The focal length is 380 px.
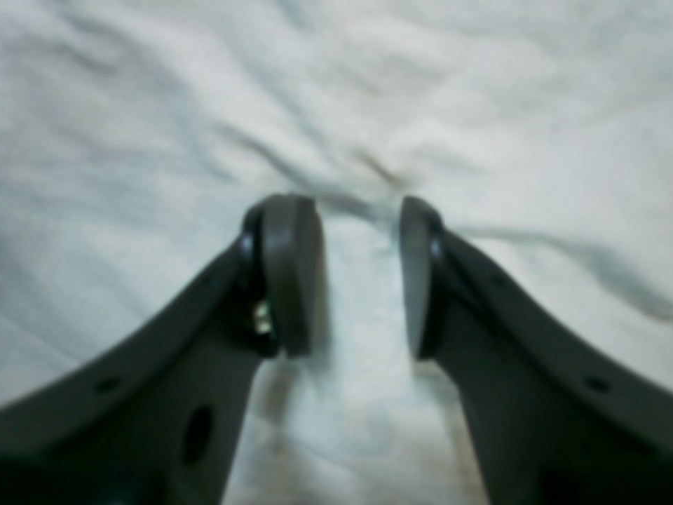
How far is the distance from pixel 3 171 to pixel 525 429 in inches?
6.72

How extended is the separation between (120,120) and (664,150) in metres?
0.178

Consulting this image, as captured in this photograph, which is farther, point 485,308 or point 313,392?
point 313,392

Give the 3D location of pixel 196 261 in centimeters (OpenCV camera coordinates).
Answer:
(-4.8, 0.3, 13.5)

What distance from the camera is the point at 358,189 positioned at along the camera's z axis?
12.6cm

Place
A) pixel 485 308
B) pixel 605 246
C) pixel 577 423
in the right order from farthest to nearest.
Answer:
pixel 605 246, pixel 485 308, pixel 577 423

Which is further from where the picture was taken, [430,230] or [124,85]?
[124,85]

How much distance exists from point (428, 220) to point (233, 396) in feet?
0.202

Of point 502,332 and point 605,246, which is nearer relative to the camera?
point 502,332

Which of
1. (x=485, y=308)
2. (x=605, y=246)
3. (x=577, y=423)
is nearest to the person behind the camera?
(x=577, y=423)

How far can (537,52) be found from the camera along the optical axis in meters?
0.118

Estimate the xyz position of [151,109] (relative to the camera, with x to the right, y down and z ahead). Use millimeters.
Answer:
(-61, -47, 130)

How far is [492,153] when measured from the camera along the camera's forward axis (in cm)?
12.3

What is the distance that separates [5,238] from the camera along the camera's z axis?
136 millimetres

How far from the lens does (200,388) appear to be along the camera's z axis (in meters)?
0.075

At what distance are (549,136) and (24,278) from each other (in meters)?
0.184

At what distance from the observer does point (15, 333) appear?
5.72 inches

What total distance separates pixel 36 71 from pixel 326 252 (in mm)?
112

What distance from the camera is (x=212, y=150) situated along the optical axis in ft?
0.427

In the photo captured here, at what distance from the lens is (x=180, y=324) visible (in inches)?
2.96

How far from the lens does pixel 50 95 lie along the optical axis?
0.431 feet

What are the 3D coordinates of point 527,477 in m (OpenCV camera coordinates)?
(0.034, 0.040, 0.066)

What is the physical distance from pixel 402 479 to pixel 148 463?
102 millimetres
